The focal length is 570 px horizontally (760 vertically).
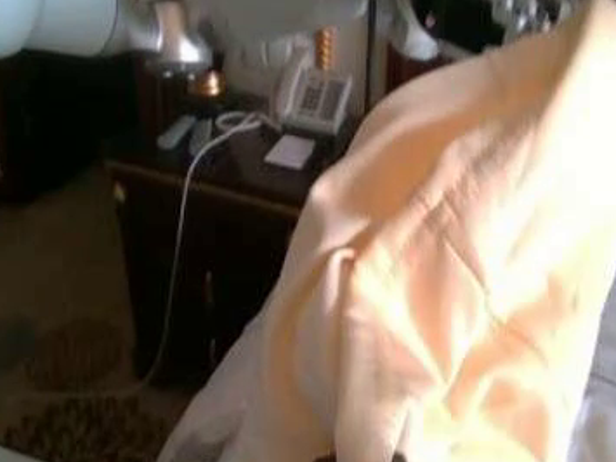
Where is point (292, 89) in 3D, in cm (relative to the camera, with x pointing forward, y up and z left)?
(153.9, 28.1, 4.3)

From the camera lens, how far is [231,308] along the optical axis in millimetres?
1466

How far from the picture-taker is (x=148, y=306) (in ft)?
5.219

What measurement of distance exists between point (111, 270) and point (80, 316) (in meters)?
0.217

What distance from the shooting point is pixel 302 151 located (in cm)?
144.0

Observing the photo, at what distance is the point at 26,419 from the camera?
156.7 cm

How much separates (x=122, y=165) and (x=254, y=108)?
38.3 cm

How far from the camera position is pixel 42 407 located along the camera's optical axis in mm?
1601

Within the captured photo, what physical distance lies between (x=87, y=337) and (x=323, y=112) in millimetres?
942

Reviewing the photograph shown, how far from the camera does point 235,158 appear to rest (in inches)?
55.86

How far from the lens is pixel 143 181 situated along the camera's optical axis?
1421 millimetres

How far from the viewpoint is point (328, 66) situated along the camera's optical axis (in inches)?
64.20

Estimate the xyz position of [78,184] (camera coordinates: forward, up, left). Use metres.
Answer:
(2.468, 0.145, 0.992)

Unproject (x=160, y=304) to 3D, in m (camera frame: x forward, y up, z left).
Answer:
(1.567, -0.156, 0.411)

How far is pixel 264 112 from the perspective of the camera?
1594 millimetres
